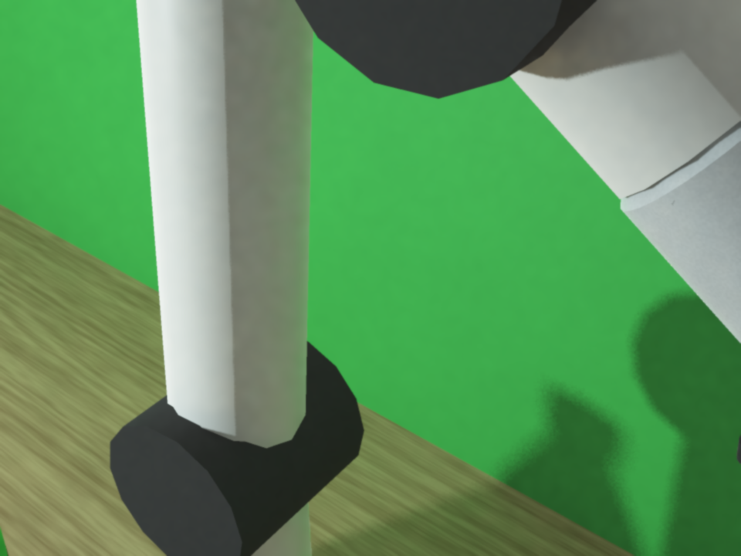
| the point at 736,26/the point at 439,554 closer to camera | the point at 736,26 |
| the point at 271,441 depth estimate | 42.7 cm |
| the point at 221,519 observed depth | 41.7 cm |
